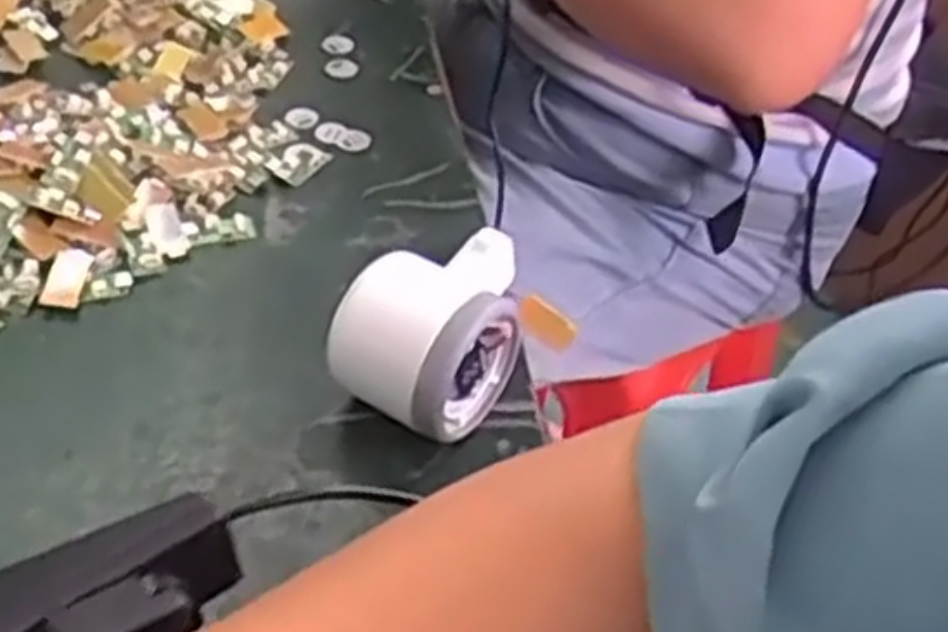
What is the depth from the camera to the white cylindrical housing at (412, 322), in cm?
48.3
